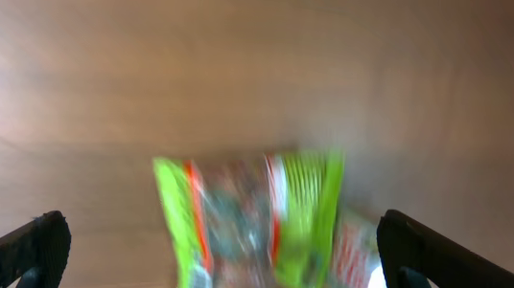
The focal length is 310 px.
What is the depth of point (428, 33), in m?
0.37
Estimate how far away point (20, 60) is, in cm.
26.0
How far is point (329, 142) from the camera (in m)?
0.34
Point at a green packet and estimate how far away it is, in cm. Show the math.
Pixel: (250, 207)
Edge pixels: (166, 221), (334, 219)
Apparent size = sqrt((334 - 166)**2 + (221 - 219)**2) = 168 px
Real size ~ 16.2 cm
Depth = focal length * real size / apparent size = 310 * 16.2 / 168 = 29.9 cm
